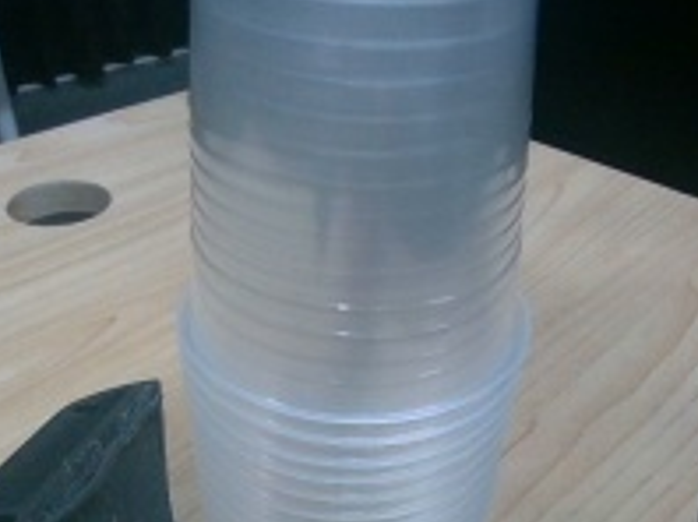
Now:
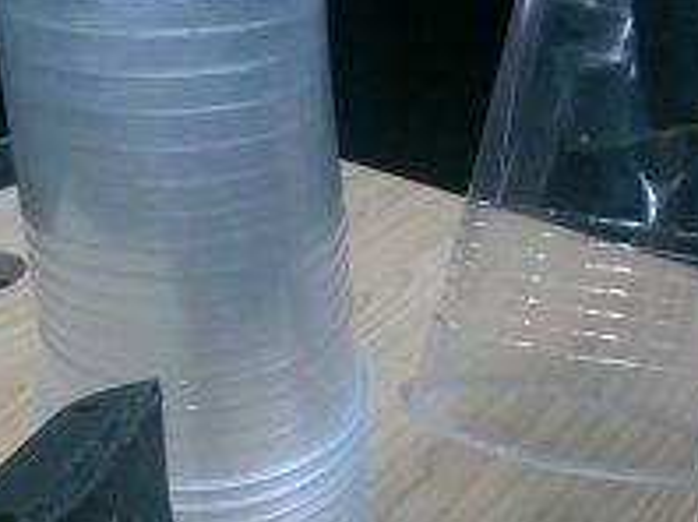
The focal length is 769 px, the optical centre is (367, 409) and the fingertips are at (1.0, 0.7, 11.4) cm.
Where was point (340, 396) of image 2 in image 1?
[495, 346]
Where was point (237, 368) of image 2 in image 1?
[399, 298]
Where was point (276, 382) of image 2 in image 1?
[436, 318]
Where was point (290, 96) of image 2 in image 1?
[492, 37]
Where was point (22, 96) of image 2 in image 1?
[209, 15]
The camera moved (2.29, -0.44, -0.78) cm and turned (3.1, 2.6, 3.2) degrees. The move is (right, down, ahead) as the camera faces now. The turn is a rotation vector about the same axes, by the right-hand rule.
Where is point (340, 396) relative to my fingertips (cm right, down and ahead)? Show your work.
Same point in image 1: (495, 346)
Lens distortion: small
Corrected for the turn = (495, 346) rotated by (-3.1, -2.6, -3.2) degrees = (457, 382)
Shift in x = 457 - 340 = 117 px
Pixels from centre = 457 - 367 = 90 px
Depth = (focal length · move right - pixels from centre · move ahead) / shift = (769 · 2.29 - 90 · (-0.78)) / 117 = (1761.01 - (-70.2)) / 117 = 1831.21 / 117 = 15.7 cm
Right of the camera = (x - centre x) · depth / focal length = (340 - 367) · 15.7 / 769 = -0.6 cm
Down from the camera = (y - centre y) · depth / focal length = (396 - 409) · 15.7 / 769 = -0.3 cm
Offset = (right, down, depth) - fingertips = (-0.6, -0.3, 15.7) - (1.0, 0.7, 11.4) = (-1.6, -1.0, 4.3) cm
Between the fingers? no
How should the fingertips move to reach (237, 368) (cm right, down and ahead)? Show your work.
Same point in image 1: (399, 298)
Lens distortion: small
Corrected for the turn = (399, 298) rotated by (-3.1, -2.6, -3.2) degrees = (359, 340)
Shift in x = 359 - 237 = 122 px
Pixels from centre = 359 - 367 = -8 px
Depth = (focal length · move right - pixels from centre · move ahead) / shift = (769 · 2.29 - (-8) · (-0.78)) / 122 = (1761.01 - 6.24) / 122 = 1754.77 / 122 = 14.4 cm
Right of the camera = (x - centre x) · depth / focal length = (237 - 367) · 14.4 / 769 = -2.4 cm
Down from the camera = (y - centre y) · depth / focal length = (368 - 409) · 14.4 / 769 = -0.8 cm
Offset = (right, down, depth) - fingertips = (-2.4, -0.8, 14.4) - (1.0, 0.7, 11.4) = (-3.4, -1.5, 3.0) cm
Between the fingers? no
